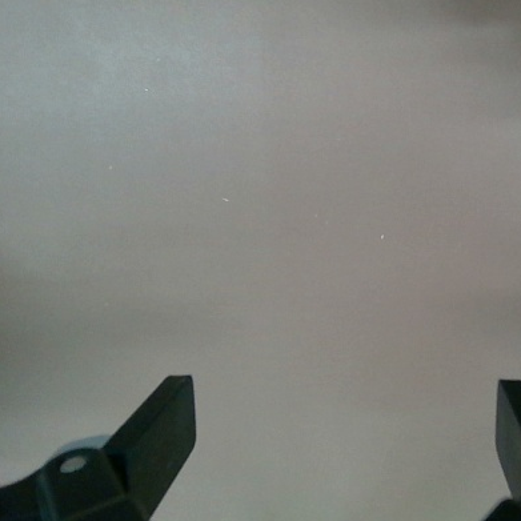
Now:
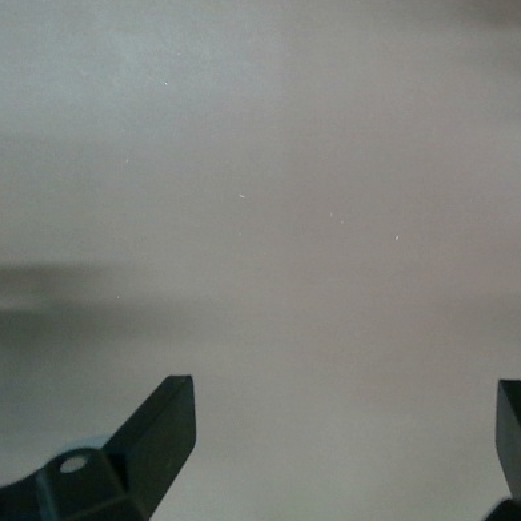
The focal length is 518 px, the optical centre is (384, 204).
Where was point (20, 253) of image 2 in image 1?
[7, 264]
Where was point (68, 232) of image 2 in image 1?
[54, 241]
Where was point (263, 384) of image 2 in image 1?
[254, 387]
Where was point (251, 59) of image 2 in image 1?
[231, 63]
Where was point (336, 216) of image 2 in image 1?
[321, 217]
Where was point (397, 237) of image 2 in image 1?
[383, 237]
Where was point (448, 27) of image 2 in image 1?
[427, 25]
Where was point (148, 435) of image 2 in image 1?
on the gripper
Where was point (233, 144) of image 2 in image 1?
[216, 148]
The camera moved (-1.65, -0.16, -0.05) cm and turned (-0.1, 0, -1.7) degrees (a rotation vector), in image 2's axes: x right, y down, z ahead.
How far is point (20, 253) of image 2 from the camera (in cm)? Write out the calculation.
Same point in image 1: (7, 264)
Lens distortion: too large to triangulate
Estimated depth ≈ 58.1 cm
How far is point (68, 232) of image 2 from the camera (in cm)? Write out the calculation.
Same point in image 1: (54, 241)
Lens distortion: small
With the camera's turn undone = (54, 241) rotated by (0.1, 0, 1.7) degrees = (53, 230)
Parallax in x = 53 − 68 = -15 px
Pixels from centre = 53 − 384 = -331 px
Depth = (focal length × move right − pixels from centre × move ahead) ÷ parallax = (518 × (-1.65) − (-331) × (-0.05)) ÷ (-15) = (-854.7 − 16.55) ÷ (-15) = -871.25 ÷ (-15) = 58.1 cm
